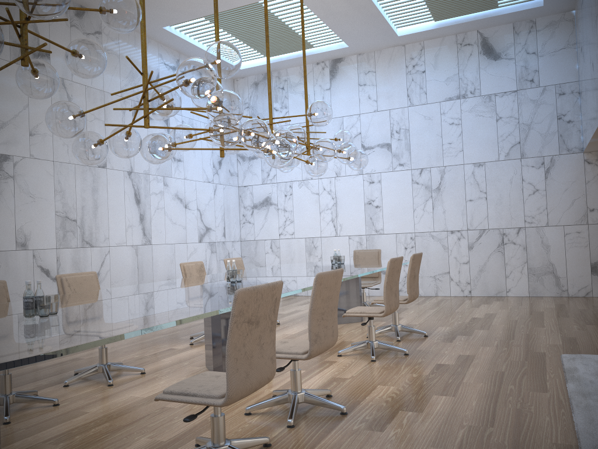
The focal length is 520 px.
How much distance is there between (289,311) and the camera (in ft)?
29.2

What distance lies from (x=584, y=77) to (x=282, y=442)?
7.59 metres

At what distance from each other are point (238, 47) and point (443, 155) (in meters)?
4.58

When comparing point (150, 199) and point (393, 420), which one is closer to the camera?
point (393, 420)

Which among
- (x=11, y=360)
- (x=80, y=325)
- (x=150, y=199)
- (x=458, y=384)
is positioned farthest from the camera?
(x=150, y=199)

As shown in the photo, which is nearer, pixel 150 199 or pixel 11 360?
pixel 11 360

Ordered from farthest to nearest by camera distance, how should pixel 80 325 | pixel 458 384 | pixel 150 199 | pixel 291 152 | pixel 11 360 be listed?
1. pixel 150 199
2. pixel 291 152
3. pixel 458 384
4. pixel 80 325
5. pixel 11 360

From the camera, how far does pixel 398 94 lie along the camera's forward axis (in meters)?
10.4

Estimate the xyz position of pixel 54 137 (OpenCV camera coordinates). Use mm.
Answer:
(-3511, -1246, 7439)

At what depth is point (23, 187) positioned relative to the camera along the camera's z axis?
6950 mm

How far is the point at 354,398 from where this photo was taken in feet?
12.9

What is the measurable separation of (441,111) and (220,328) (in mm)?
7042

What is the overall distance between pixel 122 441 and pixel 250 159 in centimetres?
899

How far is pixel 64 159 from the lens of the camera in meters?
7.57

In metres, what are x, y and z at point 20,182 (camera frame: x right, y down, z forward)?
(-3.72, -0.56, 6.91)

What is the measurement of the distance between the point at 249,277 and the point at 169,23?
17.7 feet

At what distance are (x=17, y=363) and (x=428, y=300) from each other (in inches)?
332

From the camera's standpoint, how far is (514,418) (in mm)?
3352

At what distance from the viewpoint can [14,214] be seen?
6817 millimetres

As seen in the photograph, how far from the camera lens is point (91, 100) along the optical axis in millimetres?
8109

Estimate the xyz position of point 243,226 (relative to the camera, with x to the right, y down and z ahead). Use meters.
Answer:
(-1.26, 0.05, 11.86)

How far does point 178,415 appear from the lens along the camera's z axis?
372cm

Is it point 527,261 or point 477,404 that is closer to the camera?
point 477,404
